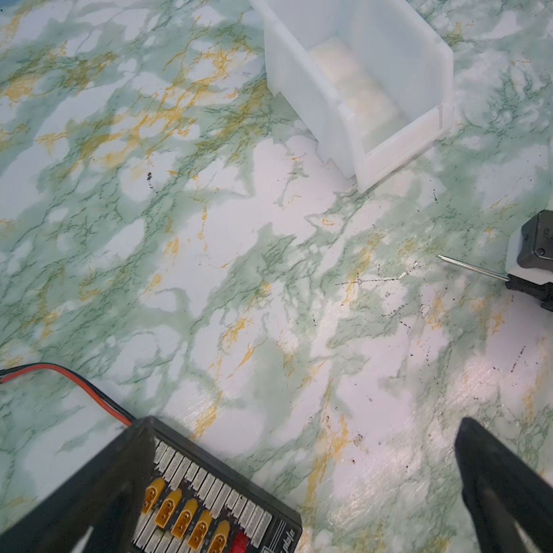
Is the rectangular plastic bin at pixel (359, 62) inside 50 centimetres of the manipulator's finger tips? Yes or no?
yes
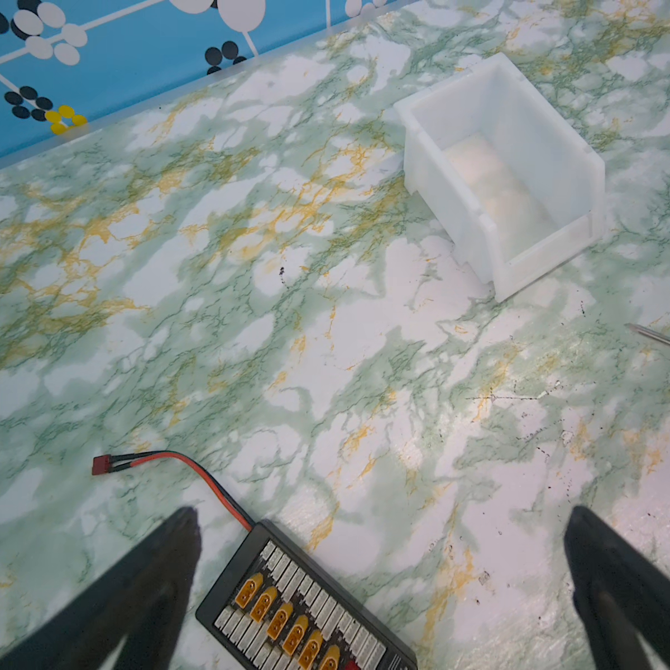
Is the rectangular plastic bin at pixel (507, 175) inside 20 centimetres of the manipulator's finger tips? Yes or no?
no
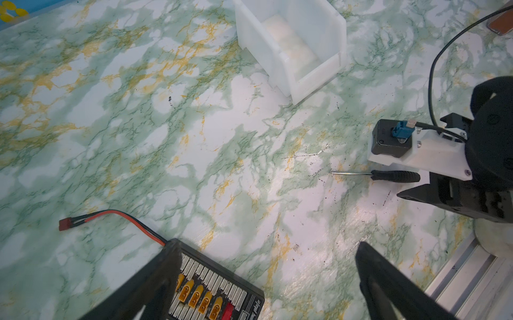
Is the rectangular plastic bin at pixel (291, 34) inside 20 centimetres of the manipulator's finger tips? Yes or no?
no
